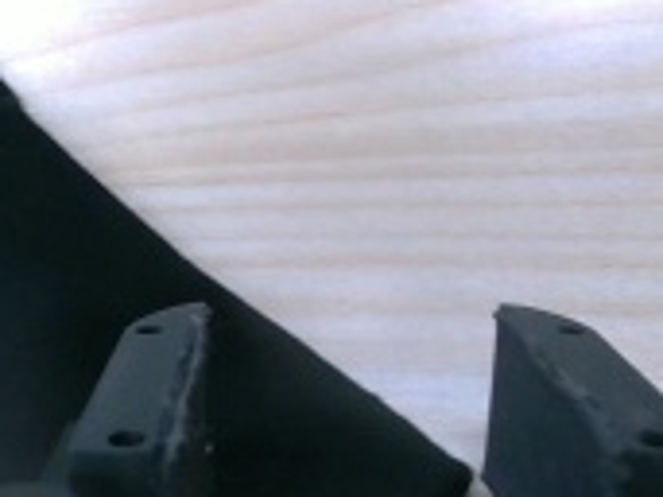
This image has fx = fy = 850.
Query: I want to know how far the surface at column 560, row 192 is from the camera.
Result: 143 mm.
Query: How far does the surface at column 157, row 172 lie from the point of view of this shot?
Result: 155 mm.
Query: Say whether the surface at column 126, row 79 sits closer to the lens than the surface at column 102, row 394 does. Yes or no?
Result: No.
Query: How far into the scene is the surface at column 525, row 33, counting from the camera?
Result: 161 mm.
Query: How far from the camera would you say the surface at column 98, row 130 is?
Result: 162 mm.
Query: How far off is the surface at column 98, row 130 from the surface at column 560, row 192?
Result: 86 mm.
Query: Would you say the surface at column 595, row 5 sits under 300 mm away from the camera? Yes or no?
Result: Yes.
